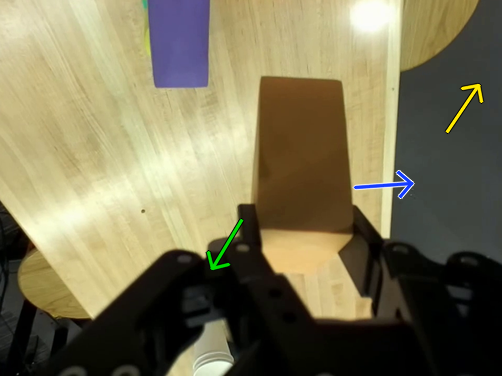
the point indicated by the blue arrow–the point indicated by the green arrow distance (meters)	1.98
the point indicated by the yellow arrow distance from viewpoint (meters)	1.71
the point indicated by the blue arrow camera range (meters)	1.93
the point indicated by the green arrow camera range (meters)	0.12
